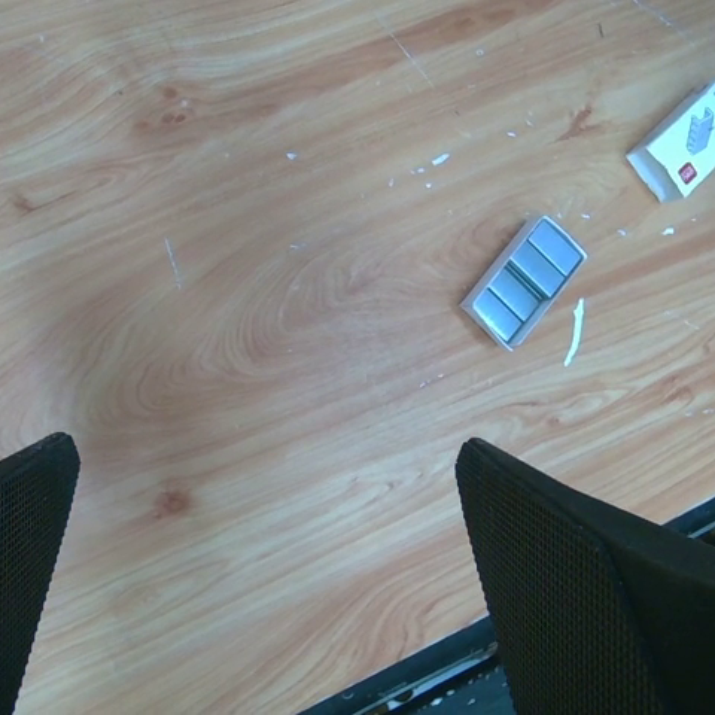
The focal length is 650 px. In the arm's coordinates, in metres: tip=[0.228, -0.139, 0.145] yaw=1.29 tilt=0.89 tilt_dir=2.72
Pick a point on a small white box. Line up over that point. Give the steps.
Small white box: at (700, 133)
Going straight down, the gripper lands at: (216, 406)
Offset right in the image ≈ 0.224 m
Offset up in the image ≈ 0.132 m
Image right, in the arm's axes = (cos(yaw), sin(yaw)) = (cos(1.29), sin(1.29)) = (0.277, 0.961)
Image up, in the arm's axes = (-sin(yaw), cos(yaw)) = (-0.961, 0.277)
Move = offset right × image right + offset up × image up = 0.224 × (0.277, 0.961) + 0.132 × (-0.961, 0.277) = (-0.065, 0.252) m
Target = tip + move = (0.228, -0.139) + (-0.065, 0.252) = (0.163, 0.113) m
Length of the move = √((-0.065)² + 0.252²) = 0.260 m
Lined up already (within 0.02 m)? 0.260 ≥ 0.02, so no
